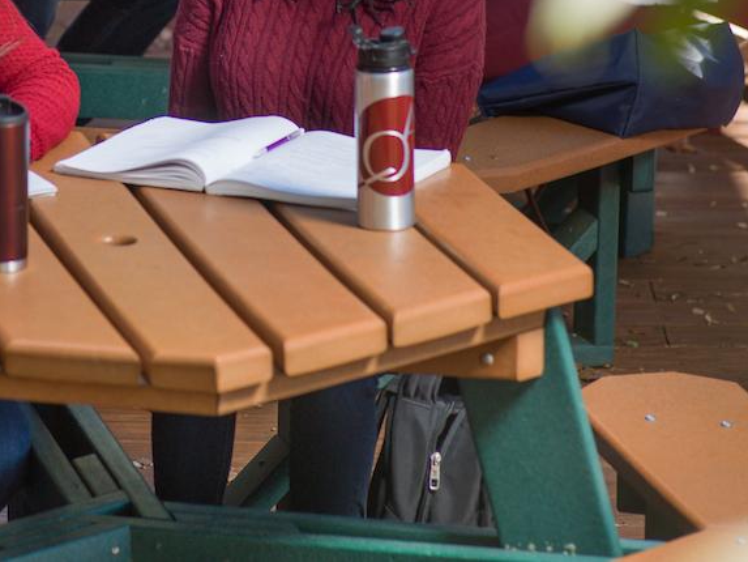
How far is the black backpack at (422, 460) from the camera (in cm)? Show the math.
Opposite edges: (428, 375), (429, 525)
Physical size ≈ 20.4 cm
Apparent size = √((429 - 428)² + (525 - 375)²) = 150 px
Focal length ≈ 4040 px
Depth = focal length · physical size / apparent size = 4040 · 20.4 / 150 = 549.4 cm
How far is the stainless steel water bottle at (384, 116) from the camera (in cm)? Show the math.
Opposite edges: (386, 28), (384, 232)
Physical size ≈ 22.8 cm
Apparent size = √((386 - 384)² + (232 - 28)²) = 204 px
Depth = focal length · physical size / apparent size = 4040 · 22.8 / 204 = 451.5 cm
